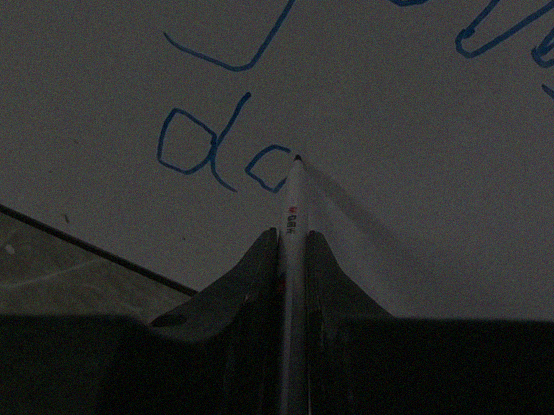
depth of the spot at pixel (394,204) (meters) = 0.184
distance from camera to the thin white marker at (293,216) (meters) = 0.151
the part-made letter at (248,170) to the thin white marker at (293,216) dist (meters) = 0.056
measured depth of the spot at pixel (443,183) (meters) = 0.173
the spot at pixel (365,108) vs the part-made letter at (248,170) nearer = spot at pixel (365,108)
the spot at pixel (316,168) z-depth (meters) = 0.188
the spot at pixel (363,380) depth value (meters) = 0.033
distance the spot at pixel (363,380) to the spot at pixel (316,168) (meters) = 0.158
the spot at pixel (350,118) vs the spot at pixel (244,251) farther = spot at pixel (244,251)
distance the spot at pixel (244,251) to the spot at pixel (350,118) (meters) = 0.089
